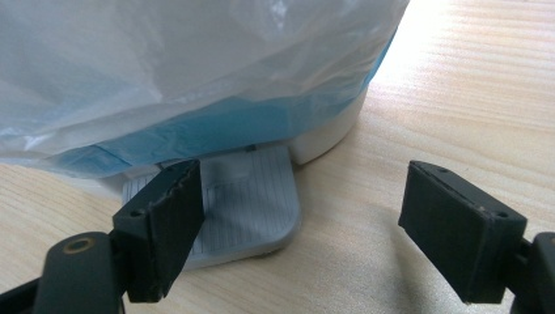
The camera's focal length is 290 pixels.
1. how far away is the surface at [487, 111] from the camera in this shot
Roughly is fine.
135 millimeters
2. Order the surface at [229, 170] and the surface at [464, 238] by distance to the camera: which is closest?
the surface at [464, 238]
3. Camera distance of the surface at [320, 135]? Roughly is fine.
117 millimeters
